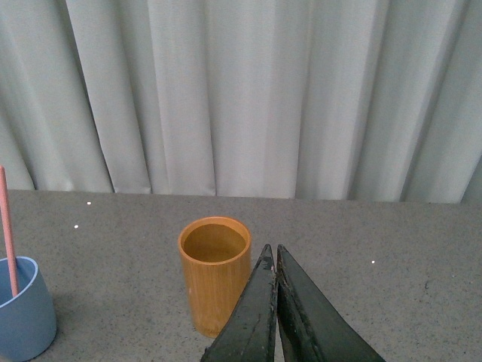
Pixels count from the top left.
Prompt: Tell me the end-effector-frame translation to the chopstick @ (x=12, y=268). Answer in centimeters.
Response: 26.5 cm left, 17.8 cm down and 16.5 cm forward

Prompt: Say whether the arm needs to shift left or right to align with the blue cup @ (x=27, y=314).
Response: Left

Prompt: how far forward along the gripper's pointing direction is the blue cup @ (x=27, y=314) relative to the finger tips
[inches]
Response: 5.0 in

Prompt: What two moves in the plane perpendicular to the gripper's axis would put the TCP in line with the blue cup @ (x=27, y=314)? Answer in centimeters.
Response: 23.6 cm left and 20.8 cm down

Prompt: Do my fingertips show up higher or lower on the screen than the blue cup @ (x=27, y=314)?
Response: Higher

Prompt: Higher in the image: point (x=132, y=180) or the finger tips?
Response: Point (x=132, y=180)

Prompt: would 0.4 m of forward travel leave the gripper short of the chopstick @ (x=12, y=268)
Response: Nope

